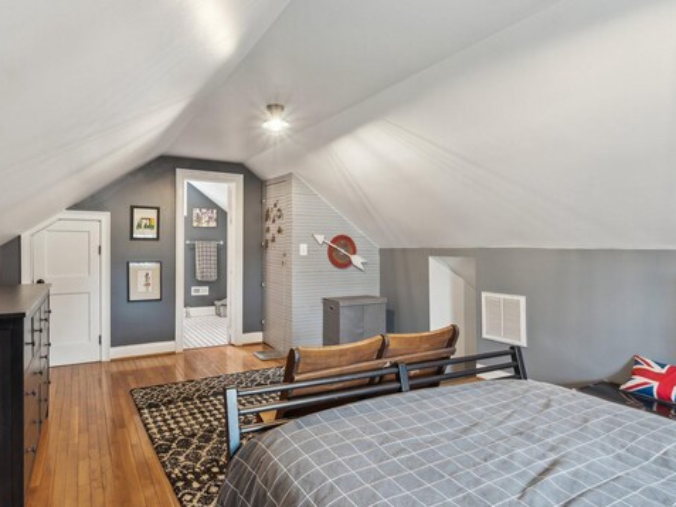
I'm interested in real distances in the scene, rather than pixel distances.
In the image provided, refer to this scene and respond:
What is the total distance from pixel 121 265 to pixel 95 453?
2620mm

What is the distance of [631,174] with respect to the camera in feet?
8.35

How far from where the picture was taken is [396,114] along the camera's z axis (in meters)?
3.11

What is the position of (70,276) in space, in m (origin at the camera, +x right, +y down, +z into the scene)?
(-3.02, 0.26, 4.34)

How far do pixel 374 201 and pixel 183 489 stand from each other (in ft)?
10.5

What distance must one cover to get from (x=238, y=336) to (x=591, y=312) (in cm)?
399

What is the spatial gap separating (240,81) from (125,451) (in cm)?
264

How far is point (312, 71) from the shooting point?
2.66 metres

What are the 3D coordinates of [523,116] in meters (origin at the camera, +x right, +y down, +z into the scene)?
(1.11, -0.83, 2.55)

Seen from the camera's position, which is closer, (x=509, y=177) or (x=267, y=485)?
(x=267, y=485)

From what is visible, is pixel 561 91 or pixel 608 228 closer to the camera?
pixel 561 91

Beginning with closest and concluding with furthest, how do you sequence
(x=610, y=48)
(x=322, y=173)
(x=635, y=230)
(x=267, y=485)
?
(x=267, y=485) < (x=610, y=48) < (x=635, y=230) < (x=322, y=173)

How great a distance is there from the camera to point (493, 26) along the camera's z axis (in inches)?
82.2

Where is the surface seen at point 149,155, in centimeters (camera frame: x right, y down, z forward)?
(-204, -106, 419)

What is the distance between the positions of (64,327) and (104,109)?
12.0 ft

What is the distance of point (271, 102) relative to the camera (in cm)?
321

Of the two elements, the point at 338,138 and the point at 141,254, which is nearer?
the point at 338,138

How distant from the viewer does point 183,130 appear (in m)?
3.90

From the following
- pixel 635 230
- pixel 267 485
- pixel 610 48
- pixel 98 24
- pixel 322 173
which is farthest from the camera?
pixel 322 173

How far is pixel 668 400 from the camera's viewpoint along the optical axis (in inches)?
106

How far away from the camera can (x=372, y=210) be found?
4700 millimetres

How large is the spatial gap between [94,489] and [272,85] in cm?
278

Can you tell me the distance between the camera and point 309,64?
8.41 ft
